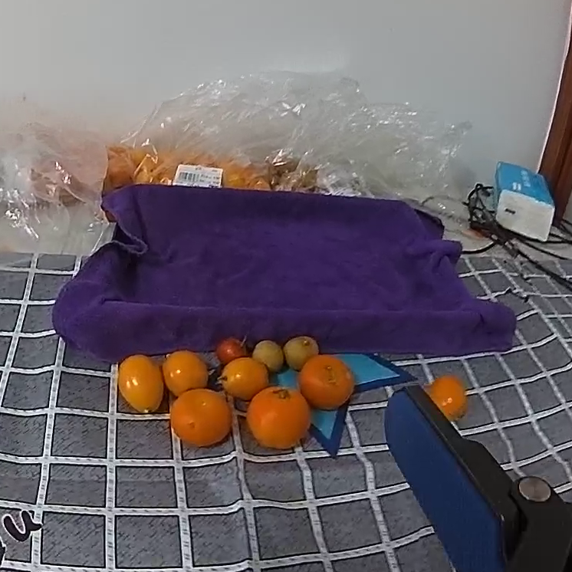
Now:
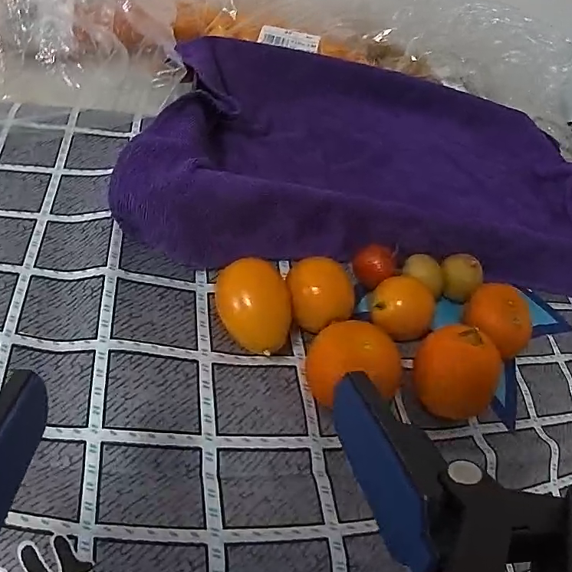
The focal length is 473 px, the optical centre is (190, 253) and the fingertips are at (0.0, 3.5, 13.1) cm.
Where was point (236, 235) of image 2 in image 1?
[132, 341]
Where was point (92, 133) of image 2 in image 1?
[47, 273]
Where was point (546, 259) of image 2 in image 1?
[385, 329]
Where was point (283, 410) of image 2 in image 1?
[158, 445]
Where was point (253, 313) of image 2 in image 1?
[137, 388]
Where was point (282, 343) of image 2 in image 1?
[158, 405]
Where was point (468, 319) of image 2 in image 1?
[299, 381]
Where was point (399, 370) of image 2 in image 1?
[234, 418]
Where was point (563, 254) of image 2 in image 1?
[402, 323]
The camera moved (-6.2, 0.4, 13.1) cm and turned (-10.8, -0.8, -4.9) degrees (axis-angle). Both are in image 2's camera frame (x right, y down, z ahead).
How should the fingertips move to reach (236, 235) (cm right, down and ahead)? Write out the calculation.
In image 1: (132, 341)
Lens distortion: small
Corrected for the turn = (132, 341) rotated by (10.8, 0.8, 4.9) degrees = (136, 246)
Disparity in x = 136 − 236 = -100 px
Pixels from centre = 136 − 190 = -54 px
Depth = (focal length × move right − pixels from centre × move ahead) ÷ disparity = (473 × (-6.2) − (-54) × 13.1) ÷ (-100) = (-2932.6 − (-707.4)) ÷ (-100) = -2225.2 ÷ (-100) = 22.3 cm
Right of the camera = (x − centre x) × depth ÷ focal length = (236 − 190) × 22.3 ÷ 473 = 2.2 cm
Down from the camera = (y − centre y) × depth ÷ focal length = (235 − 253) × 22.3 ÷ 473 = -0.8 cm
Offset = (right, down, depth) − fingertips = (2.2, -0.8, 22.3) − (0.0, 3.5, 13.1) = (2.2, -4.3, 9.2) cm
Between the fingers? no
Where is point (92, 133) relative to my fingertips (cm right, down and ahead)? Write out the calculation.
In image 1: (47, 273)
Lens distortion: too large to triangulate
Depth by eye ≈ 29.3 cm
Right of the camera ≈ -6.3 cm
Down from the camera ≈ -7.7 cm
Offset = (right, down, depth) − fingertips = (-6.3, -7.7, 29.3) − (0.0, 3.5, 13.1) = (-6.3, -11.2, 16.2) cm
Between the fingers? no
